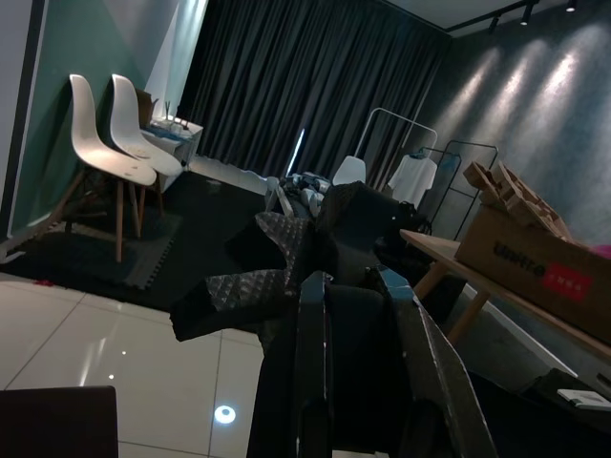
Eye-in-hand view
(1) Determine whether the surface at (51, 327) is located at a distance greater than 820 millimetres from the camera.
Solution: Yes
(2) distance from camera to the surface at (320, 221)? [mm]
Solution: 158 millimetres
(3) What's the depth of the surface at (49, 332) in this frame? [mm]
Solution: 1257 millimetres
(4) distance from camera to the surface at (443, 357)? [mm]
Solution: 77 millimetres
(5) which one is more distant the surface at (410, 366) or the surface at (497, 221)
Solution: The surface at (497, 221)
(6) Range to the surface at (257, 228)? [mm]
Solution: 148 millimetres
